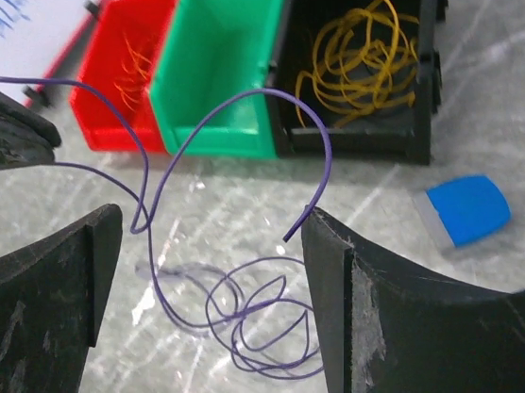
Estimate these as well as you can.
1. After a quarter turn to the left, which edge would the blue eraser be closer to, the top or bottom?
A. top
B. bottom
A. top
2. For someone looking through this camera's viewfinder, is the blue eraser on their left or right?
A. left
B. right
B. right
